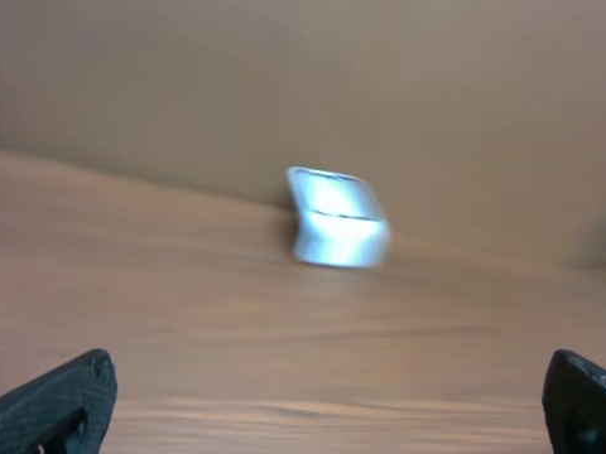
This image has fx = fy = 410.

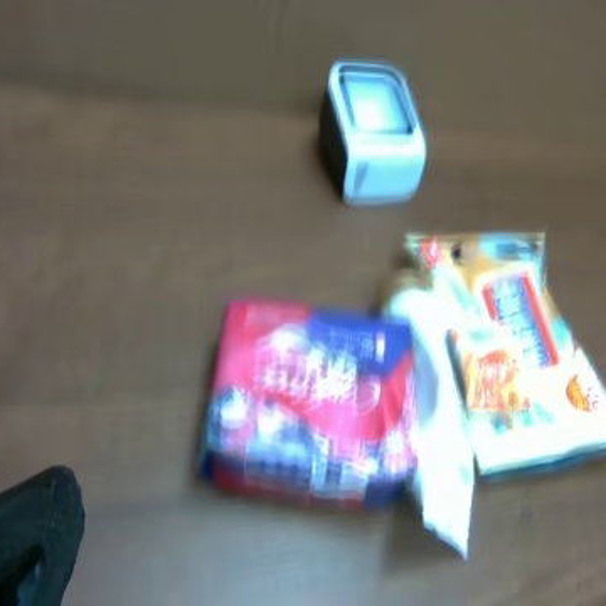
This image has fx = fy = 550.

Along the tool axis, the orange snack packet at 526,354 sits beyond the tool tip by 30.5 centimetres.
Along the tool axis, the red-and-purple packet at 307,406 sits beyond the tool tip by 19.5 centimetres.
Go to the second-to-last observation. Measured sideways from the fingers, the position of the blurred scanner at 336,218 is 2.0 centimetres to the right.
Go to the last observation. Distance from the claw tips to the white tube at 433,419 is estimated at 26.5 centimetres.
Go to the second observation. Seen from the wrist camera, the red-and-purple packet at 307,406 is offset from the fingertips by 3.0 centimetres to the left.
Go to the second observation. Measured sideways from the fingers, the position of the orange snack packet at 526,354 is 13.4 centimetres to the right.
